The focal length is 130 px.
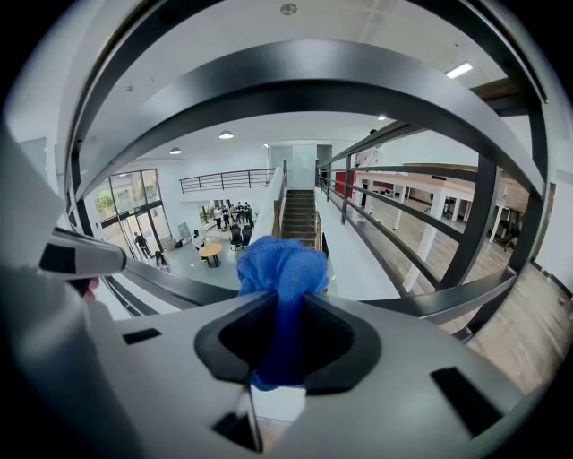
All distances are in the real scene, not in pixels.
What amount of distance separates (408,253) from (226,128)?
24.114 feet

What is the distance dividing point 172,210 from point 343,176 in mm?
8849

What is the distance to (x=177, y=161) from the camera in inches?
248.61

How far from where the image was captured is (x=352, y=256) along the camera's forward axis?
3.477ft

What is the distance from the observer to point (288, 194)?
584.4 centimetres

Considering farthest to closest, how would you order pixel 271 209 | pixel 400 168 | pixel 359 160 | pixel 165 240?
pixel 165 240 → pixel 271 209 → pixel 359 160 → pixel 400 168

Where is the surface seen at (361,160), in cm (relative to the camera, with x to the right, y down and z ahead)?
(157.0, -139.0, 250.8)

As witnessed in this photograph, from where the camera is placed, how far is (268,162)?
6.712 m

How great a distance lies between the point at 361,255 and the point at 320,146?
7538 millimetres

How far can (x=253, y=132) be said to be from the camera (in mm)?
5271

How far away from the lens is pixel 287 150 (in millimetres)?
7090

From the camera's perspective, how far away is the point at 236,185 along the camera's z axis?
6532 millimetres

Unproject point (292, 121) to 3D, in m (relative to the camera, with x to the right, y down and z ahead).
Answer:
(0.212, -4.428, 4.887)

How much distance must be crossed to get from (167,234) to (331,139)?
988.9cm

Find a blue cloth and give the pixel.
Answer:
[280,273]

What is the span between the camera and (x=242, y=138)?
17.977 ft

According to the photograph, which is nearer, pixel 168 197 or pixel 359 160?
pixel 359 160

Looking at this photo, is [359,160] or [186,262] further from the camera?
[186,262]
